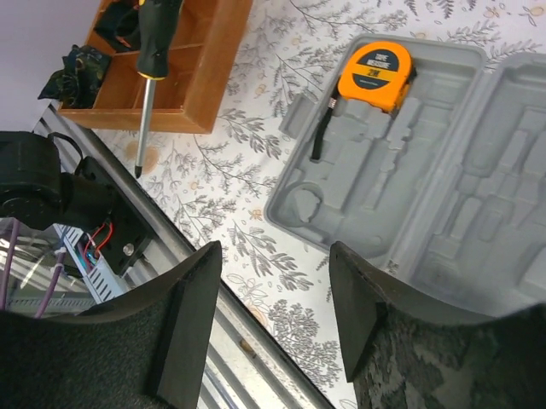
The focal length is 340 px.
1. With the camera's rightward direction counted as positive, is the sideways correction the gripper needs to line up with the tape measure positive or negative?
Positive
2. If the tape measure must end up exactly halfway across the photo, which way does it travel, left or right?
Left
